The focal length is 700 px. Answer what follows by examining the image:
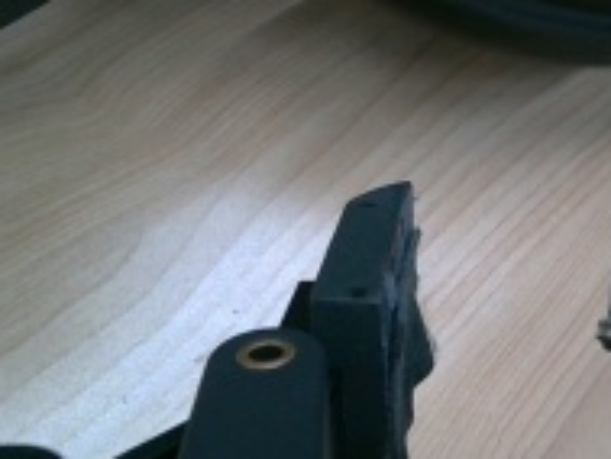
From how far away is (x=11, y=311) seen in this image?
186 mm

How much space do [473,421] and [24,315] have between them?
0.12 metres

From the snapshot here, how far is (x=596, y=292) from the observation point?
0.21 m

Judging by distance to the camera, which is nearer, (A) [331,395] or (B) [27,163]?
(A) [331,395]

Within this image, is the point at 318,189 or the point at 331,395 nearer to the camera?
the point at 331,395

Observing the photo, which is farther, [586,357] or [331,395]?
[586,357]

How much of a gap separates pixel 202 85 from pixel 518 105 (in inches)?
4.27

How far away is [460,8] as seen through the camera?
0.18 meters

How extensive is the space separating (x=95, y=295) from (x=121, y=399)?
2.8 centimetres

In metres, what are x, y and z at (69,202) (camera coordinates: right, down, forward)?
(-0.061, -0.007, 0.201)

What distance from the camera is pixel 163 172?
0.21m

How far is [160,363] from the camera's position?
0.18 m

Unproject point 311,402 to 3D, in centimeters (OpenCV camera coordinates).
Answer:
(0.1, 1.6, 6.7)

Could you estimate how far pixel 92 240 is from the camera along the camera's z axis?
197 millimetres

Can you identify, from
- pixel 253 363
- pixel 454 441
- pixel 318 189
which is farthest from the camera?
pixel 318 189

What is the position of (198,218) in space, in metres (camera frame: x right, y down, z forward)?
(-0.028, -0.003, 0.205)

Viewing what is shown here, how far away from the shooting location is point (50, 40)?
224mm

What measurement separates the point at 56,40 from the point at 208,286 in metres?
0.09

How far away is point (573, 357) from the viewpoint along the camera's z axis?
201 millimetres

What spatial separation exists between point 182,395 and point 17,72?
0.10m

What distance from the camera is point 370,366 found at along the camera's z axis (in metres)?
0.08

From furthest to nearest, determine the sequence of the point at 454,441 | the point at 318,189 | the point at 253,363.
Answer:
the point at 318,189, the point at 454,441, the point at 253,363

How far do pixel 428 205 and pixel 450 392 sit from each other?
0.06 meters
